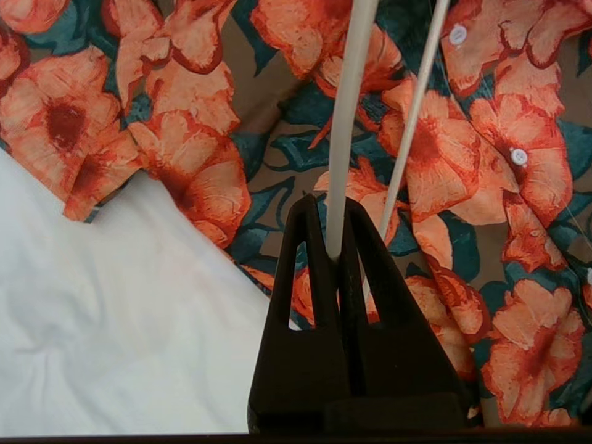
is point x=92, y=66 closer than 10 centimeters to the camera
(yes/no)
No
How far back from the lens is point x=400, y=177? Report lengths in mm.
285
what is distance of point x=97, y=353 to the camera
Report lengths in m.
0.279
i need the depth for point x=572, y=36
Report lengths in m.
0.314
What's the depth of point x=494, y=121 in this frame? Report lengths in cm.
30.0
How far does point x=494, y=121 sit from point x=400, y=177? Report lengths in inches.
3.4
